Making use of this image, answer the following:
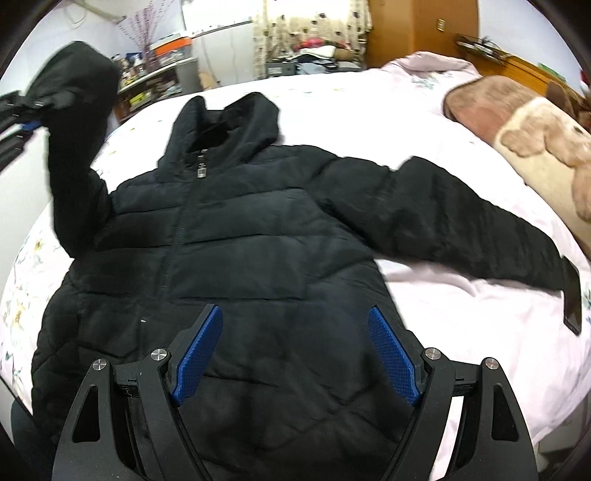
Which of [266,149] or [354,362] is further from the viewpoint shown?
[266,149]

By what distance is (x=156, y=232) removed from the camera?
268mm

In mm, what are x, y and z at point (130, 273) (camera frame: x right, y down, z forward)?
(-202, 30, 229)

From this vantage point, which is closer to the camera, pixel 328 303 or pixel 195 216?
pixel 328 303

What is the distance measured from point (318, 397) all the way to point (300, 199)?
221 millimetres

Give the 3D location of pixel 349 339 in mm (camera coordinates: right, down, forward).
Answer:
(43, 70, 163)

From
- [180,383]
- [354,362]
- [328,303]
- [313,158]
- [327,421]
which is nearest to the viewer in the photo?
[180,383]

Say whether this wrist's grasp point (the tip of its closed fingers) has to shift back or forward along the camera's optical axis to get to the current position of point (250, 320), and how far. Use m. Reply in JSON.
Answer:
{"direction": "forward", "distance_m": 0.053}

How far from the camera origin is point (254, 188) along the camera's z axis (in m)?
0.304

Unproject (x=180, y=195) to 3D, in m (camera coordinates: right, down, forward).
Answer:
(-0.176, -0.082, 0.314)

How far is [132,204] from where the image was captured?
1.009ft

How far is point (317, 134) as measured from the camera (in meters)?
0.440

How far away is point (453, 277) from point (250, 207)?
0.262 metres

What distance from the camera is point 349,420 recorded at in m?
0.121

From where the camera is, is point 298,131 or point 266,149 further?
point 298,131

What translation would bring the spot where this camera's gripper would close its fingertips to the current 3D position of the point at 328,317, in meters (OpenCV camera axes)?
(0.027, 0.020, 0.050)

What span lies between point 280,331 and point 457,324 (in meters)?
0.183

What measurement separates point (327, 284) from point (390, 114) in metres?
0.552

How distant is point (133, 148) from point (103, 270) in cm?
51.9

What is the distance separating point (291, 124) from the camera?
481 mm

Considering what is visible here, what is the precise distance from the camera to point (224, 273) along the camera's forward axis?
0.219 m

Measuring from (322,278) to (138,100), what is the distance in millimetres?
2002

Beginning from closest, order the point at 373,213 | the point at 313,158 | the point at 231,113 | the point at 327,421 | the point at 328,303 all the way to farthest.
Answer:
the point at 327,421 → the point at 328,303 → the point at 373,213 → the point at 313,158 → the point at 231,113

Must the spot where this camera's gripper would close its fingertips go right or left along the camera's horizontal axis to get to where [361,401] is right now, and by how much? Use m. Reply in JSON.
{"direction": "right", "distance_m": 0.046}

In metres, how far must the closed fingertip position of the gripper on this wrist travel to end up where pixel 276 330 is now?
0.058

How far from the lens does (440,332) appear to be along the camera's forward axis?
0.184 meters

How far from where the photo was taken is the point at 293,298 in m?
0.195
